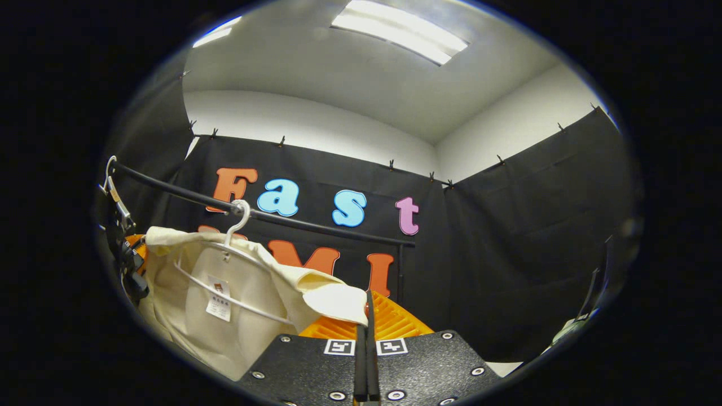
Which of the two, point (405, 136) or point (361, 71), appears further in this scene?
point (405, 136)

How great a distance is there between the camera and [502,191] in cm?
96.5

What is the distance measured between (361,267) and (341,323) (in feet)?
3.043

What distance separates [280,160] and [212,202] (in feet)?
2.912

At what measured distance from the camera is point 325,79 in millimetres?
1506

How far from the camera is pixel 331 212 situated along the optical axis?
3.376ft

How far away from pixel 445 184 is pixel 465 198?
9.25 inches

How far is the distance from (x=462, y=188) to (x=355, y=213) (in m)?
0.895

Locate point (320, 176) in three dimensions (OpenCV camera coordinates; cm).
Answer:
(-26.0, -21.4, 107.9)

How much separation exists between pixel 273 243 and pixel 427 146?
7.615 feet

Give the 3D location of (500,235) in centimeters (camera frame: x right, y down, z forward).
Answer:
(88.5, 20.5, 90.0)

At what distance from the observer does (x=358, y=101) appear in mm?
1844

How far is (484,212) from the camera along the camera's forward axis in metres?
1.050

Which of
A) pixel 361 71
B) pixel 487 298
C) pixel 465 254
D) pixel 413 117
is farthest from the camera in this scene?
pixel 413 117

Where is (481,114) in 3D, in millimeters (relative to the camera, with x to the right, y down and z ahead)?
(1551, -1361, 1656)

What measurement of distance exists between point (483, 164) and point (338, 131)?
1.607 metres

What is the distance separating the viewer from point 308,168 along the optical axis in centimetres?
107.4

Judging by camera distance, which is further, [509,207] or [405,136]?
[405,136]

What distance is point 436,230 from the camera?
3.853ft

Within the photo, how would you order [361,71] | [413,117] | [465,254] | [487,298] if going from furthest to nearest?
[413,117] → [361,71] → [465,254] → [487,298]

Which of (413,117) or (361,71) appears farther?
(413,117)

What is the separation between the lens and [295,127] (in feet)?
5.072

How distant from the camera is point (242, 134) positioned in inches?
48.12
